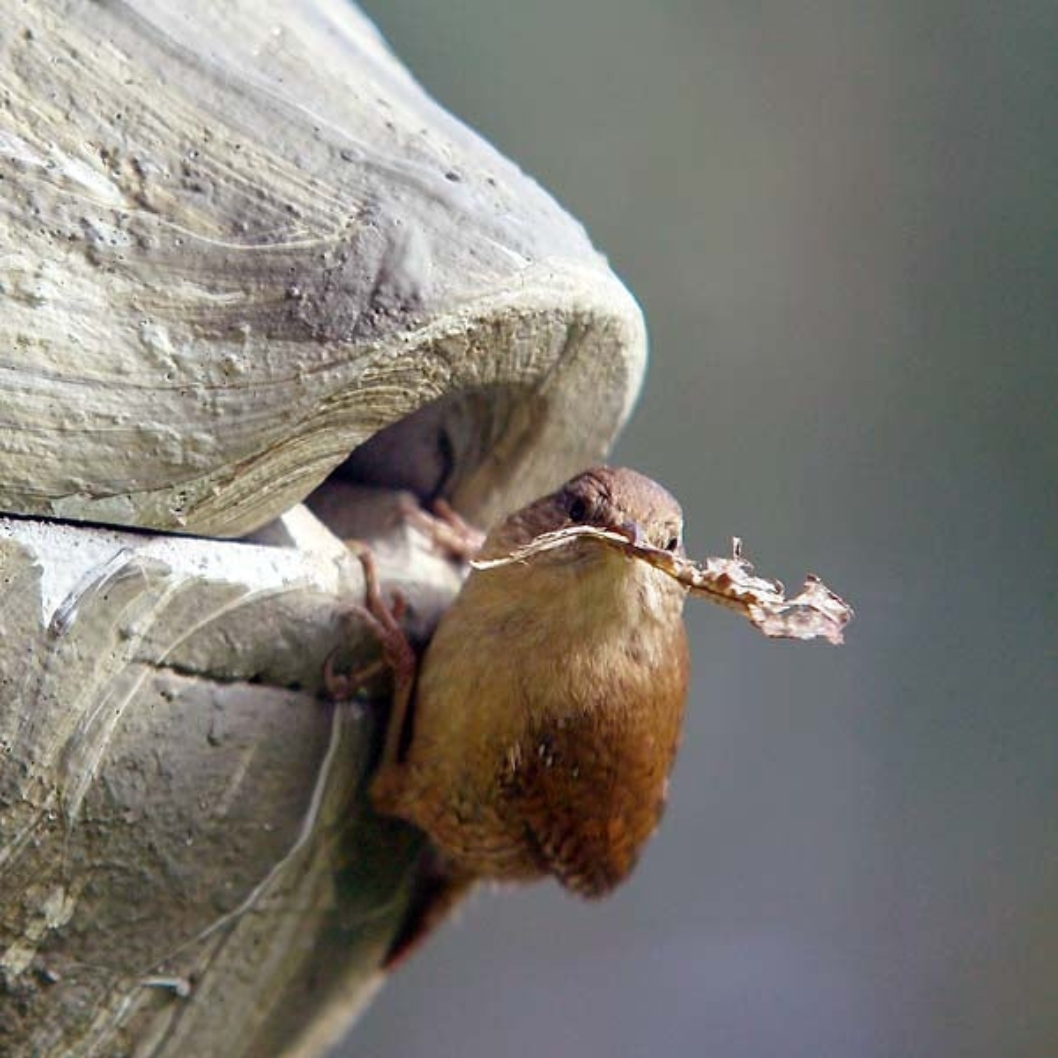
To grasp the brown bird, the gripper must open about 5.1 centimetres.
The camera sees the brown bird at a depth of 36.2 centimetres.
